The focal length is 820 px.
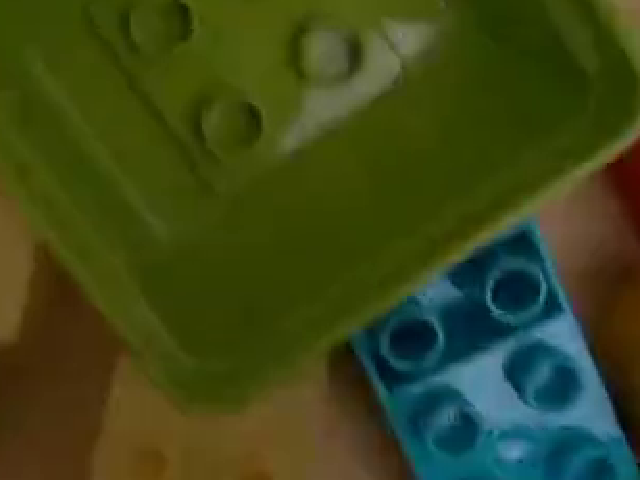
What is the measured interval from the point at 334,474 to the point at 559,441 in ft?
0.132

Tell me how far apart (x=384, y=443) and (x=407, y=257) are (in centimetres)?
6.3

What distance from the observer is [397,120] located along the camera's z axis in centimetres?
11.0

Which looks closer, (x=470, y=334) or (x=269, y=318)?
(x=269, y=318)

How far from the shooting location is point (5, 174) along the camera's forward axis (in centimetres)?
8.9

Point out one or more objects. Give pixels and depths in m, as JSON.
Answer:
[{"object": "open green plastic tub", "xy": [259, 63], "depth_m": 0.109}, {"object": "blue studded brick", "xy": [509, 397], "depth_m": 0.129}]

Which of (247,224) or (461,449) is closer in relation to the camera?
(247,224)

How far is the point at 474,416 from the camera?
0.422ft

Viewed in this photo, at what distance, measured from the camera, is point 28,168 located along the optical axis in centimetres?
9.1

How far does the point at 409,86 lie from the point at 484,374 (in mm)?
47

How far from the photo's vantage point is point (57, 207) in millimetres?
92

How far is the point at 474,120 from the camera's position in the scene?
0.105m

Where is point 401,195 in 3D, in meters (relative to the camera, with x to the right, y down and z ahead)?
(0.010, -0.006, 0.103)

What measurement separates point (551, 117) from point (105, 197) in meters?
0.056

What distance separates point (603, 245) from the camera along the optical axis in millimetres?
145

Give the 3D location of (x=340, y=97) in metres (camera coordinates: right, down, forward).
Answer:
(0.003, -0.019, 0.111)

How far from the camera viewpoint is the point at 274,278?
10.3 cm
